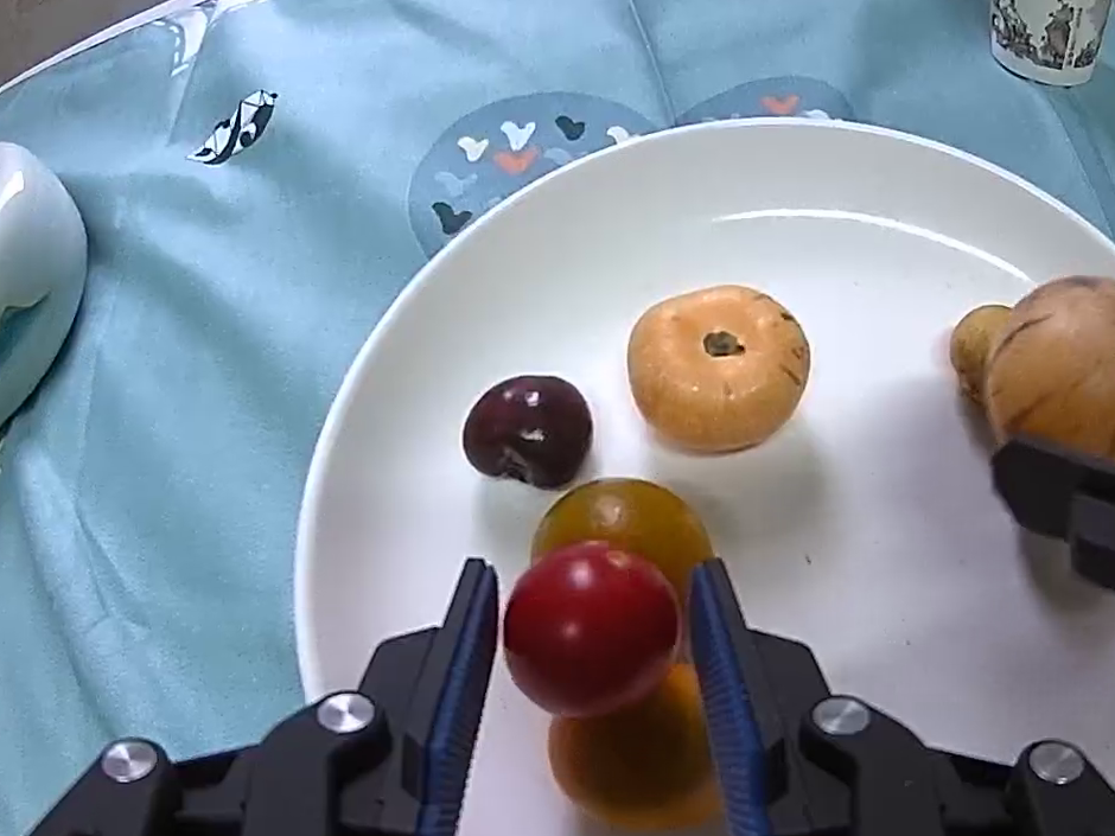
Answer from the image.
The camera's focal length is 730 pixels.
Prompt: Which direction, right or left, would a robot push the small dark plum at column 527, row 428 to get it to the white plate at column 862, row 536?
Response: Right

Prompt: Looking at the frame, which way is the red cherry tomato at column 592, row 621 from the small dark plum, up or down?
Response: Down

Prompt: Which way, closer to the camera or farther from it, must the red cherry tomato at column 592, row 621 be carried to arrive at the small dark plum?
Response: Farther

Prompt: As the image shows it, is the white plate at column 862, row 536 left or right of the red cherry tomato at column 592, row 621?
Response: Right

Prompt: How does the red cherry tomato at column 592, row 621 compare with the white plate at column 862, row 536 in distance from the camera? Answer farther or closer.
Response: Closer

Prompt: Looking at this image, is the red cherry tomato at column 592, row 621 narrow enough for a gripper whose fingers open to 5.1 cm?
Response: Yes

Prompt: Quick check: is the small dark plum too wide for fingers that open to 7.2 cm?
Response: No

